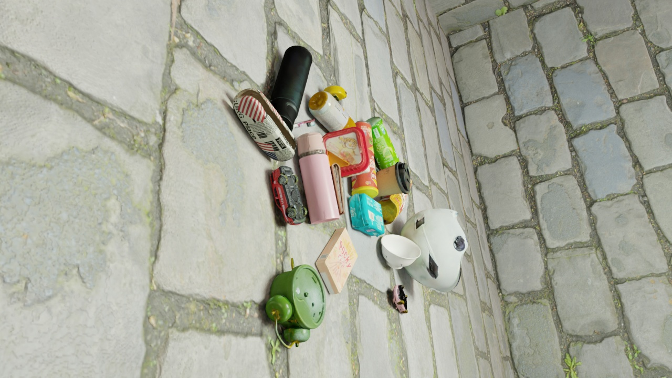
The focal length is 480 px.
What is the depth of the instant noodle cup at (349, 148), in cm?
121.0
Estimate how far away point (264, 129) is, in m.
0.884
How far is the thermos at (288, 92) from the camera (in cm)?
104.3
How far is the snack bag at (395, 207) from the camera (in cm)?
147.0
